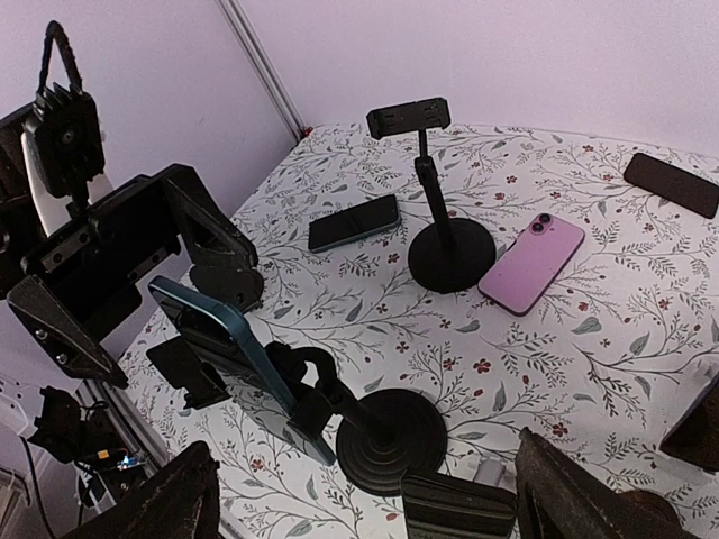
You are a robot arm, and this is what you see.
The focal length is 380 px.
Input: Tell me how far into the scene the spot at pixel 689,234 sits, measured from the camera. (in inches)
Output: The camera is 13.9 in from the spot at pixel 689,234.
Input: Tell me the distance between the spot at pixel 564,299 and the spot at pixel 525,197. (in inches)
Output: 6.9 in
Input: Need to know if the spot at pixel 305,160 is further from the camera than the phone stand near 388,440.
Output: yes
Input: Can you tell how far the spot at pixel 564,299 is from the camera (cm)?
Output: About 37.9 cm.
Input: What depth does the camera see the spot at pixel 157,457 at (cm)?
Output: Close to 43.6 cm.
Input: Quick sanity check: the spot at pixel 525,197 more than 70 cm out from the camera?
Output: no
